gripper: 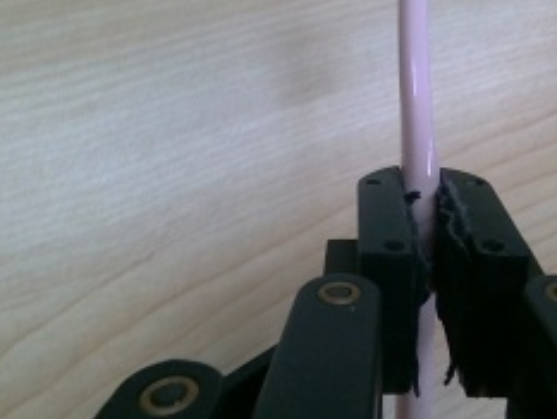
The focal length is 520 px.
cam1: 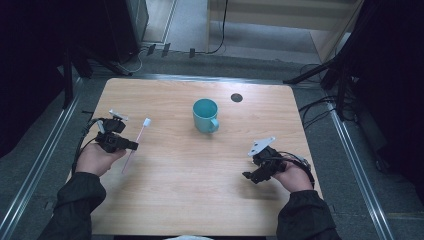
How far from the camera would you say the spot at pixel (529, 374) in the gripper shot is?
6.8cm
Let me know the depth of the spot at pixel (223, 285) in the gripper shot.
15.4cm
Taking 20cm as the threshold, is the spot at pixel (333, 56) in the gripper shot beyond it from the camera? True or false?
false
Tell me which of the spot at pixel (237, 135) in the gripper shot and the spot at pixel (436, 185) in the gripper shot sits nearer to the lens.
the spot at pixel (436, 185) in the gripper shot
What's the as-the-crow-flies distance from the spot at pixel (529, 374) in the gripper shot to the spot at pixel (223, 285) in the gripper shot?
9.9cm
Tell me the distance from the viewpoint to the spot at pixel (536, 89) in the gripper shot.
16.5cm
